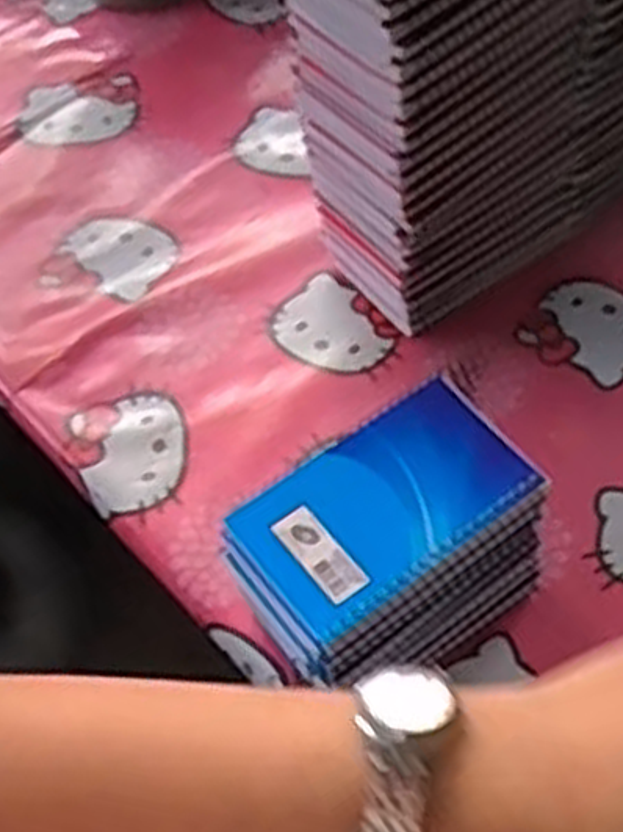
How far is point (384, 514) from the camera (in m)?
0.54
